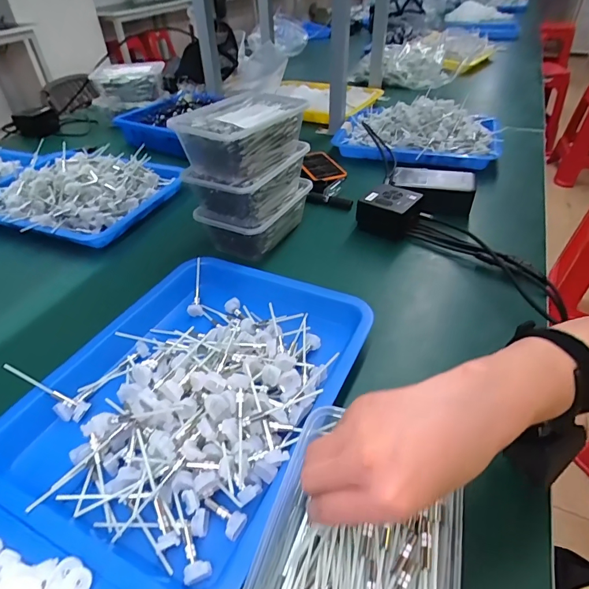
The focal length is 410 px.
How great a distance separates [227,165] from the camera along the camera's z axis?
19.80 inches

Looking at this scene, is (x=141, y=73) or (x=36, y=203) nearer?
(x=36, y=203)

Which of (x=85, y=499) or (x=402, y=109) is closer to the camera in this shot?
(x=85, y=499)

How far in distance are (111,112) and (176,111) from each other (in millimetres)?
201

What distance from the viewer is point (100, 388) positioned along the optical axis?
40.2 centimetres

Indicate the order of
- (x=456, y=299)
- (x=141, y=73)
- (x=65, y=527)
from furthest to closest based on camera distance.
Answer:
(x=141, y=73), (x=456, y=299), (x=65, y=527)

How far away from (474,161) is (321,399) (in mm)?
698

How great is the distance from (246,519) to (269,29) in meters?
1.17

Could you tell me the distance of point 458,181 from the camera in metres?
0.69

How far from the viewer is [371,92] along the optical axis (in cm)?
135.3

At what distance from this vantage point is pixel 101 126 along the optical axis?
1.03 meters

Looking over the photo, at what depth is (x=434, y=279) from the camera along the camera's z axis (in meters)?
0.57

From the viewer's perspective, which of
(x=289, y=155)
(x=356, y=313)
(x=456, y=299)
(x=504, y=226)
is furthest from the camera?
(x=504, y=226)

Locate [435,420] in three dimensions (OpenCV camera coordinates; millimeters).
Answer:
(79, 70, 229)

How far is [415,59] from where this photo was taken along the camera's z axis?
204.1cm

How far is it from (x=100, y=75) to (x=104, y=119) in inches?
3.87

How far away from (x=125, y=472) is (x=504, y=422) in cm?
27.9

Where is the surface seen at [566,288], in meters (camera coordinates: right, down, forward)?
(0.952, -0.021, 1.434)

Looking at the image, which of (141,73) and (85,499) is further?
(141,73)

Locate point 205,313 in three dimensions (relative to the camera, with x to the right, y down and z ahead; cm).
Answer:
(-10.8, 2.3, 49.6)

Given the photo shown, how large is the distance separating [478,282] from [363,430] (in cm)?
39.9

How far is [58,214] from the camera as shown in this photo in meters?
0.62

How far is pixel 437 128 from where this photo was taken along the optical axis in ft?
3.11
